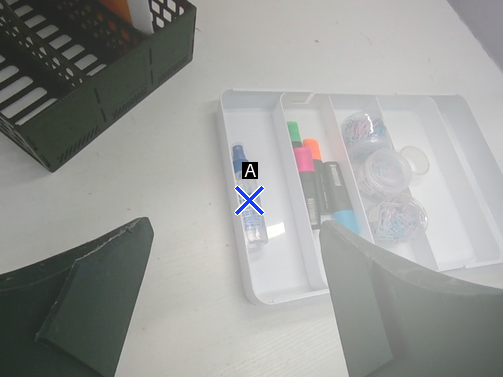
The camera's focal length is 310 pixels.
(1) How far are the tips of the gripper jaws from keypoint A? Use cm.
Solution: 21.3cm
